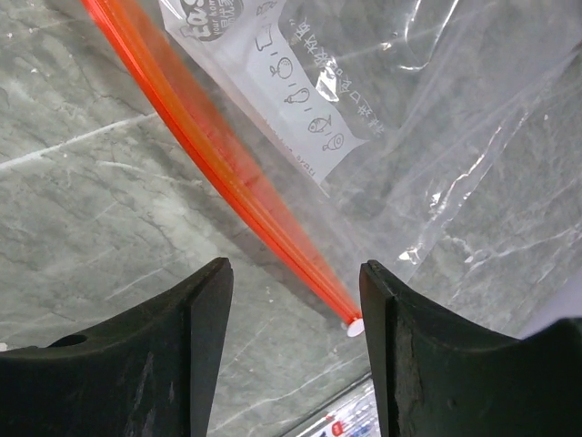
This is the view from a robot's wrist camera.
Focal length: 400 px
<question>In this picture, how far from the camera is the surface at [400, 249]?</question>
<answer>295 mm</answer>
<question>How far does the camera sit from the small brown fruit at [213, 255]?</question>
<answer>not in this picture</answer>
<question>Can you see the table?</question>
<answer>yes</answer>
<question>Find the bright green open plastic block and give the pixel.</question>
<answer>no bright green open plastic block in view</answer>
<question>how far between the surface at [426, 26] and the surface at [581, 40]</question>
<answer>161 mm</answer>
